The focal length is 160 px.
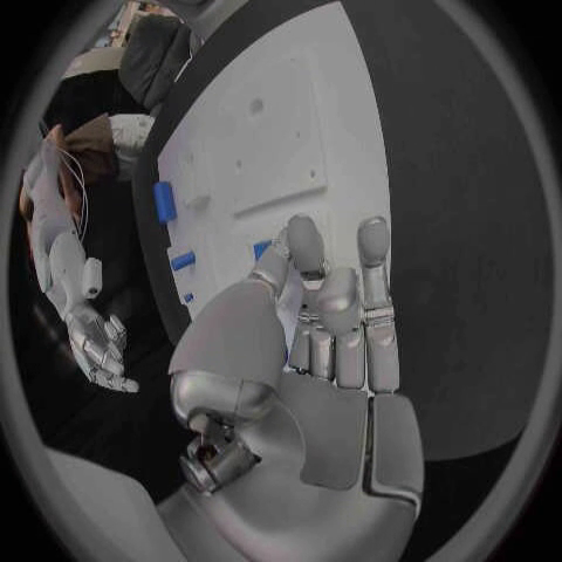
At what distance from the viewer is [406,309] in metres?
0.121

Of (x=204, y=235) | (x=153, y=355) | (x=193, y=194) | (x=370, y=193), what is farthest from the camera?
(x=153, y=355)

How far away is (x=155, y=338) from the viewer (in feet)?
1.961

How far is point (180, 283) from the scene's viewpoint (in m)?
0.291

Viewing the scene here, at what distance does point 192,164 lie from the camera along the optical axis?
16.1 cm

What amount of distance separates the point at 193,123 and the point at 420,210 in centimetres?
28.4

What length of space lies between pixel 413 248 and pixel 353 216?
0.057m

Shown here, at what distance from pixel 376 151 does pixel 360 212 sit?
43mm

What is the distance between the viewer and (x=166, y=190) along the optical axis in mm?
218

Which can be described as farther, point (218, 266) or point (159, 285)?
point (159, 285)

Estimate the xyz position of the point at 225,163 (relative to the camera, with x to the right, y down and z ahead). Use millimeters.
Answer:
(-67, -111, 159)

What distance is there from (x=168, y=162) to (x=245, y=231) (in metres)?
0.223

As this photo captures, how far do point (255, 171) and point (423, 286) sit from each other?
18.0 cm

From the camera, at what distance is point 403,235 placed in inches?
4.16

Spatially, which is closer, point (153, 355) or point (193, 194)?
point (193, 194)

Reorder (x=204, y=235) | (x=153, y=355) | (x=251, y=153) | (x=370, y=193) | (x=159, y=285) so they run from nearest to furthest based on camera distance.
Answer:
(x=370, y=193) < (x=251, y=153) < (x=204, y=235) < (x=159, y=285) < (x=153, y=355)

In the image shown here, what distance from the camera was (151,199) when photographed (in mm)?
306

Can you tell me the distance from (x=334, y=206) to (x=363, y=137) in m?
0.054

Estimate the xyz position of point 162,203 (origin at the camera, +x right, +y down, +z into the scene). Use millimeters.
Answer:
(-211, -110, 217)

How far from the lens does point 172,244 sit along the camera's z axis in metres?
0.283

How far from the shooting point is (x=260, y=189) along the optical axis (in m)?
0.146

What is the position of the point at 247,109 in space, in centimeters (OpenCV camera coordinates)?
(-3.7, -14.3, 12.5)

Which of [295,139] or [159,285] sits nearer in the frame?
[295,139]
